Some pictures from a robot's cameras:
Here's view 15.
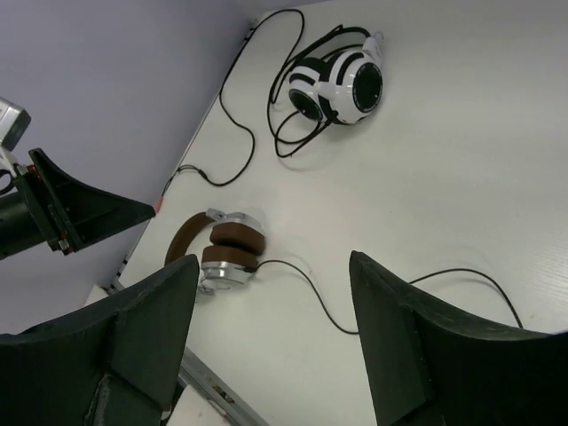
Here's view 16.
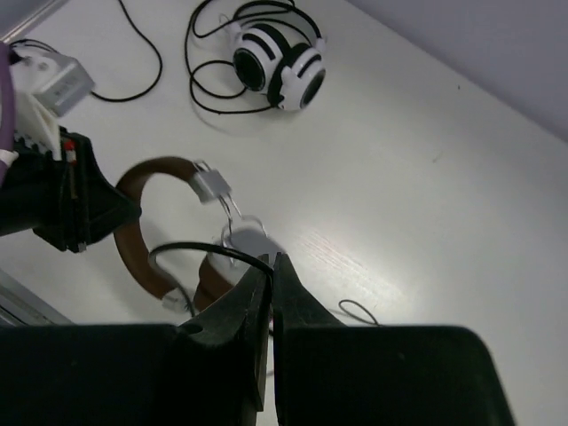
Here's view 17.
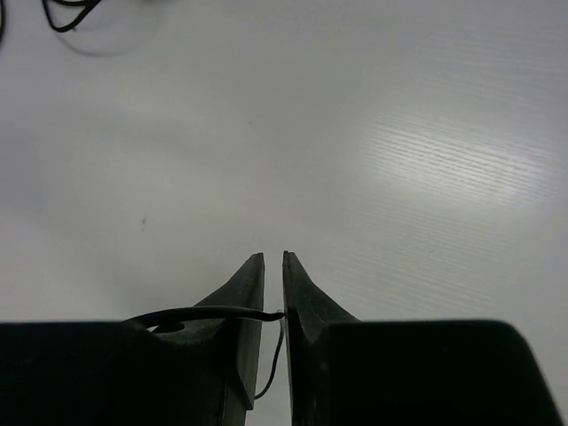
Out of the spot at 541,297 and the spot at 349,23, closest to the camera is the spot at 541,297.
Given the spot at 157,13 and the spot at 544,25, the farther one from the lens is the spot at 157,13.
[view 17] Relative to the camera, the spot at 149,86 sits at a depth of 32.8 cm.
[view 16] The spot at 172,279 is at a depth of 37.7 cm.
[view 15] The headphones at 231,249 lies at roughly 48.8 cm from the camera.
